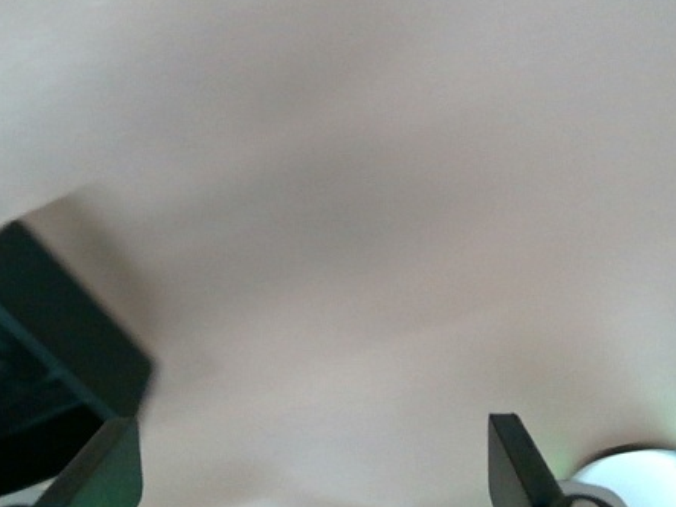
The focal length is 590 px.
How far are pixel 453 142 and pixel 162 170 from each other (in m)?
0.260

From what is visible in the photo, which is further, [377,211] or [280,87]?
[377,211]

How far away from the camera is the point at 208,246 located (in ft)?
1.882

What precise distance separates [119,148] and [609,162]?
42.6 cm

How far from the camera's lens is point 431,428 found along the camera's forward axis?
2.243 ft

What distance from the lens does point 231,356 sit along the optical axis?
2.133 ft

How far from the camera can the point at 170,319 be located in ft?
2.069

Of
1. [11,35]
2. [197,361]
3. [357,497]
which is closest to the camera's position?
[11,35]

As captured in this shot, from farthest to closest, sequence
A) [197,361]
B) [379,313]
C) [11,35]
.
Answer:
1. [197,361]
2. [379,313]
3. [11,35]

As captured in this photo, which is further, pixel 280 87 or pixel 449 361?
pixel 449 361

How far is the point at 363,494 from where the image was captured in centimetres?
76.1

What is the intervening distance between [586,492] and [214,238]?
51.3 centimetres

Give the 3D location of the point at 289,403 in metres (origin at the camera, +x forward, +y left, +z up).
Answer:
(0.682, 0.055, -0.169)

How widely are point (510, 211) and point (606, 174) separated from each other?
8.6 cm

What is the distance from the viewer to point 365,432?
2.290ft

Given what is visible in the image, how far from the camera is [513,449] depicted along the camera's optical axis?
0.428ft

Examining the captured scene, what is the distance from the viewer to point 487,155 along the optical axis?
495 millimetres

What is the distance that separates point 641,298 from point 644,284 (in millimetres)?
16

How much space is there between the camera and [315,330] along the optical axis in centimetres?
62.0

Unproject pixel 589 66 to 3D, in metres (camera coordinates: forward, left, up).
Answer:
(0.445, -0.197, 0.146)

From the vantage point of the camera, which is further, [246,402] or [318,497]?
[318,497]

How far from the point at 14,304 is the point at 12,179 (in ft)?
0.389

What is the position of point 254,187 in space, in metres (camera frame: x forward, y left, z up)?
(0.533, 0.075, 0.060)
